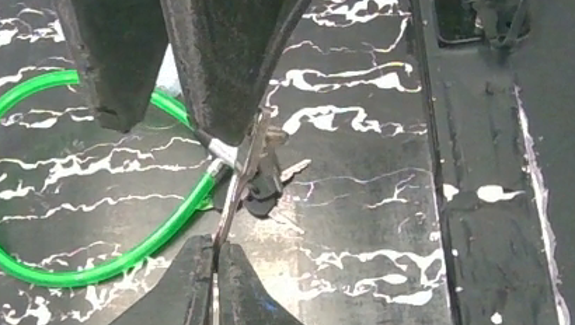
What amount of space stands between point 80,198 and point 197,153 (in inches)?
4.33

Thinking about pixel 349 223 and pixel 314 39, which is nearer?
pixel 349 223

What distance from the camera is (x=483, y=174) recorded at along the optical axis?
463mm

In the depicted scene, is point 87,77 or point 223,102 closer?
point 223,102

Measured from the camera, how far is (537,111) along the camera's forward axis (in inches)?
18.70

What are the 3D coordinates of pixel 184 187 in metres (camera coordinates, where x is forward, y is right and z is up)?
(0.499, -0.087, -0.021)

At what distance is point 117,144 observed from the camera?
0.528 metres

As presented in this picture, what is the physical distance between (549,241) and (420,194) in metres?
0.092

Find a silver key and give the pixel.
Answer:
(222, 220)

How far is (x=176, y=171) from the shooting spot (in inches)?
19.95

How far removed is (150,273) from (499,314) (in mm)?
256

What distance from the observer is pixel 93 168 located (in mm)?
522

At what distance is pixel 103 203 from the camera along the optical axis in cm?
50.5

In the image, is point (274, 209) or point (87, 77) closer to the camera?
point (87, 77)

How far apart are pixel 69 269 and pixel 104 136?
12.4 centimetres

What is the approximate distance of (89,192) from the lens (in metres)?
0.512

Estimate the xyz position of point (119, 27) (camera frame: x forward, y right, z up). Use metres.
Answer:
(0.148, -0.042, 0.034)

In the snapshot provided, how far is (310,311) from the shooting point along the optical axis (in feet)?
1.444
